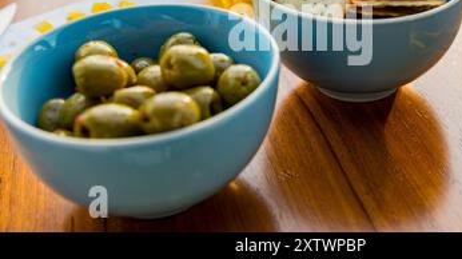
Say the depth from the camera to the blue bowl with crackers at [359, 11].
52.2 cm.
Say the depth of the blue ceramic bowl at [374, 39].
51.5 cm.
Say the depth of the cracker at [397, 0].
52.2 cm.
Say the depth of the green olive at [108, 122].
44.2 cm.
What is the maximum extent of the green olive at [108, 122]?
3.0 cm.
